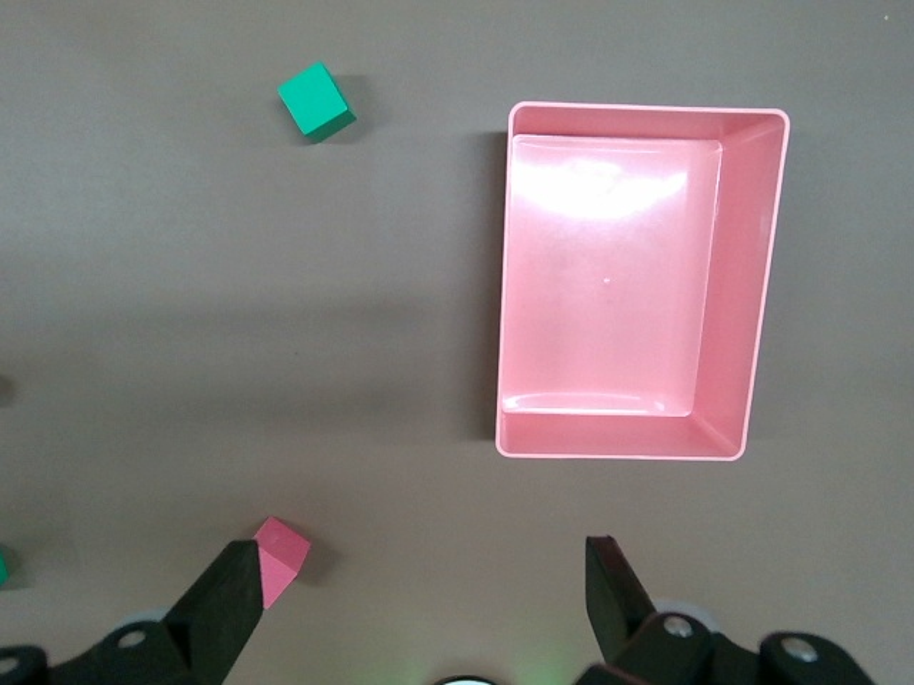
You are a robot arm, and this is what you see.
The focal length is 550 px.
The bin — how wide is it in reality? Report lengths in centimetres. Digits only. 25.3
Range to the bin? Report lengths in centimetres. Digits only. 53.5
